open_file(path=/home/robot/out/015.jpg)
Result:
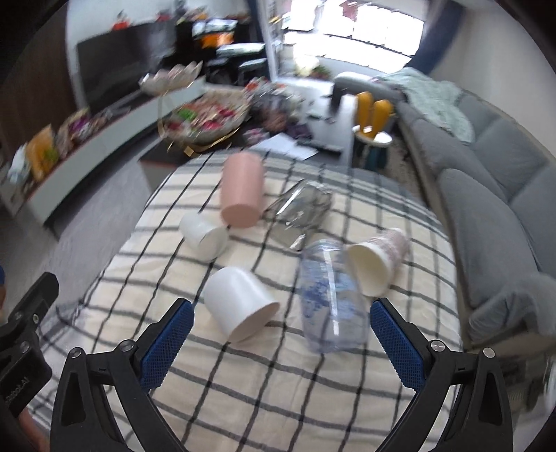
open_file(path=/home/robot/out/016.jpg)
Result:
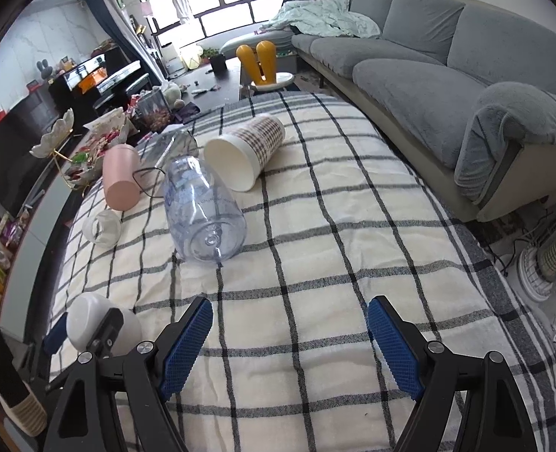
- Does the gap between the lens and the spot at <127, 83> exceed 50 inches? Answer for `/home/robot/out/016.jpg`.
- yes
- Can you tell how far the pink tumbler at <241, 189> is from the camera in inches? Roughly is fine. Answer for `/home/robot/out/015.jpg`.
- about 12 inches
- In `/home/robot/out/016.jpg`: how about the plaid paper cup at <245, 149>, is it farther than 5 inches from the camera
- yes
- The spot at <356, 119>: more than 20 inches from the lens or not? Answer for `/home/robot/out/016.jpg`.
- no
